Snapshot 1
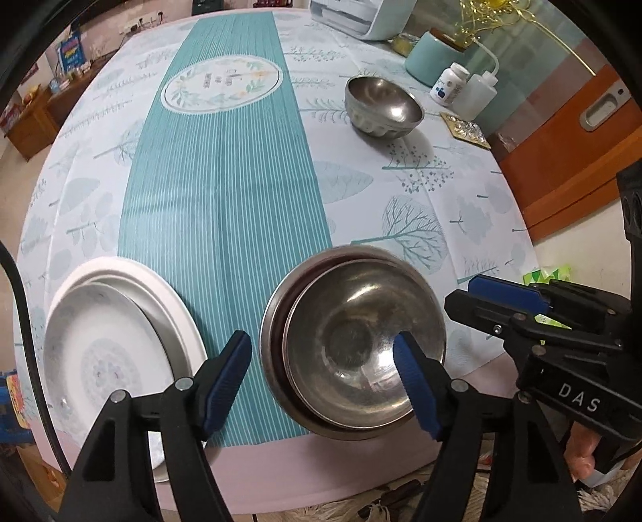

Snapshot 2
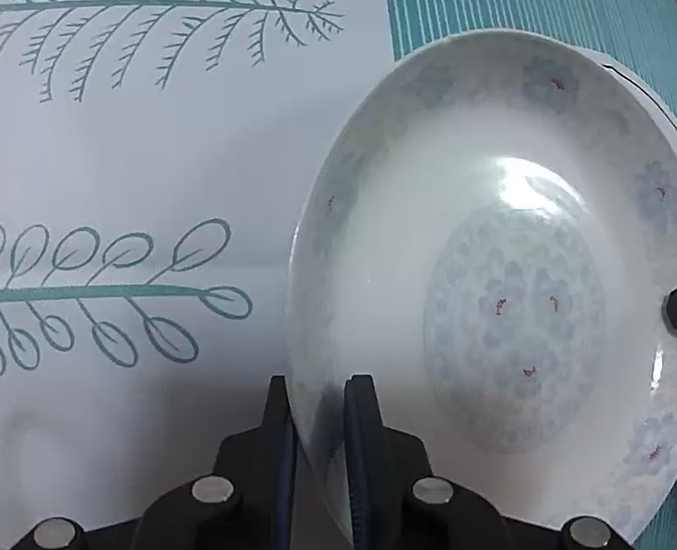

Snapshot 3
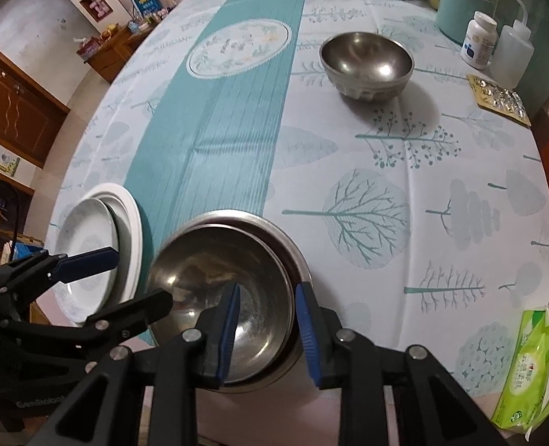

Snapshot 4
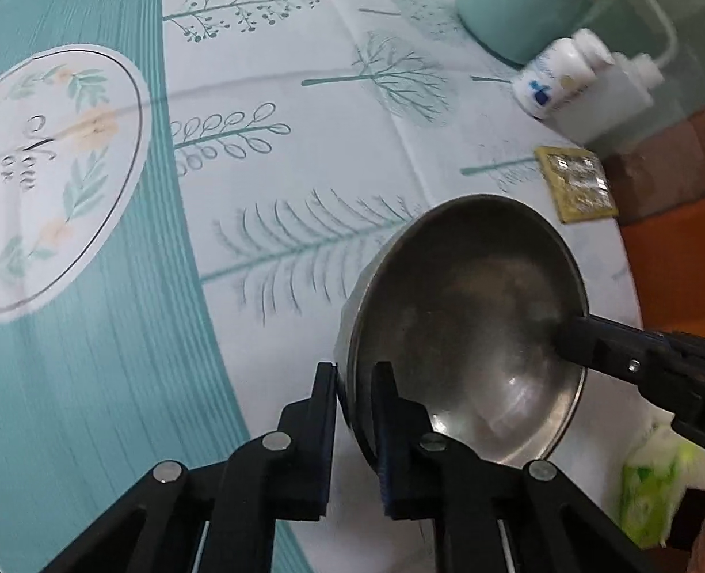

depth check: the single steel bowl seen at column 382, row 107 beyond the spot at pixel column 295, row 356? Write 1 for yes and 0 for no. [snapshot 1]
1
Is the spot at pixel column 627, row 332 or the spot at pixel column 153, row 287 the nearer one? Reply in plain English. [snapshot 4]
The spot at pixel column 627, row 332 is closest.
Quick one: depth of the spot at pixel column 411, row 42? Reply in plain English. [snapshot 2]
Somewhere near 15.1 cm.
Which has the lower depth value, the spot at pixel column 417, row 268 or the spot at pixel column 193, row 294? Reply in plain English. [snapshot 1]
Should be the spot at pixel column 193, row 294.
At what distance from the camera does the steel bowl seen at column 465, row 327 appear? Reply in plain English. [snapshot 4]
Roughly 12.8 cm from the viewpoint.
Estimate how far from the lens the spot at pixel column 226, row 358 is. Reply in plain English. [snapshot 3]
Around 7.7 cm.
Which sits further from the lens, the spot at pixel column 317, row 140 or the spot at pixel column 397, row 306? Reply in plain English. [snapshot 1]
The spot at pixel column 317, row 140 is further away.
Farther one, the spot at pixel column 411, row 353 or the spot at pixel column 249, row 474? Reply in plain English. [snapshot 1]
The spot at pixel column 249, row 474 is farther.
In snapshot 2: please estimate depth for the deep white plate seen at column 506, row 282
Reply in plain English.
Approximately 15.2 cm.
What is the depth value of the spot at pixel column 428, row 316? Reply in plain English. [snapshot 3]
I'd say 17.9 cm.
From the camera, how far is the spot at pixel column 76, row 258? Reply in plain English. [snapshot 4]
It's roughly 14.5 cm from the lens.
